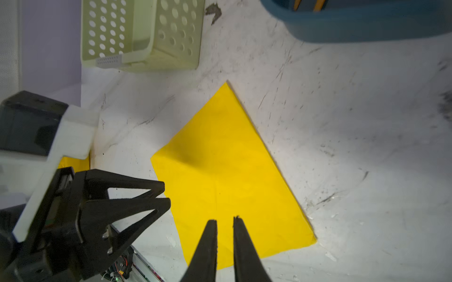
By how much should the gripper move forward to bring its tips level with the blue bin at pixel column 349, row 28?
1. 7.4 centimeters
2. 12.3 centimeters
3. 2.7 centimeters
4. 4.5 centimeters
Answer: 1
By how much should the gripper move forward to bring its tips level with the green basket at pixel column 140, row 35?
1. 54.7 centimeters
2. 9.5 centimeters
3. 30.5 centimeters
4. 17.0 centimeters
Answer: 3
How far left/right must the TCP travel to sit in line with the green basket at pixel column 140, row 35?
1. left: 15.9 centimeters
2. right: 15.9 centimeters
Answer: 1
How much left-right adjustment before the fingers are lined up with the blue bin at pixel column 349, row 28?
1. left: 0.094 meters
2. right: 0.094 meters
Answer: 2
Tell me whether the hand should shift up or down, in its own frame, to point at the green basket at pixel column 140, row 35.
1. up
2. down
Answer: 1
